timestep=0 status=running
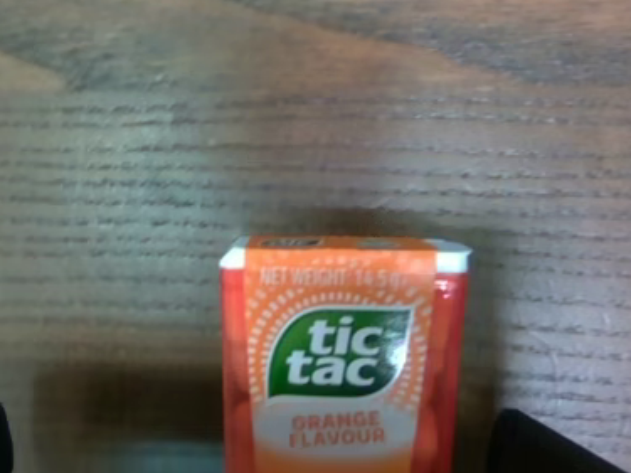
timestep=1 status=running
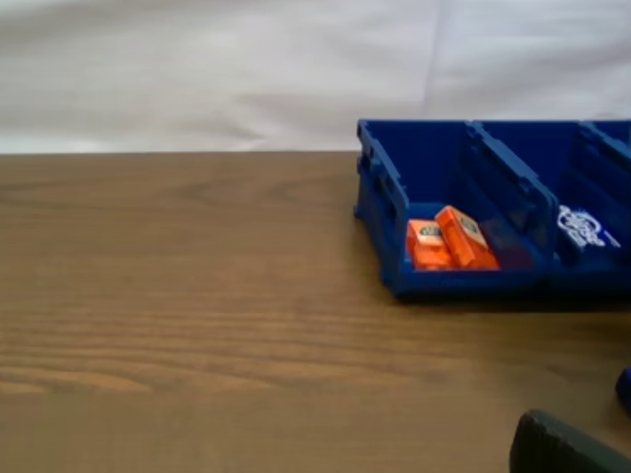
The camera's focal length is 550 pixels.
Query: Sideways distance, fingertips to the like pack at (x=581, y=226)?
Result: right by 242 millimetres
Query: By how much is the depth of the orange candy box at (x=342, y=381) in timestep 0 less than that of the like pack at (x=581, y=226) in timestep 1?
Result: 334 millimetres
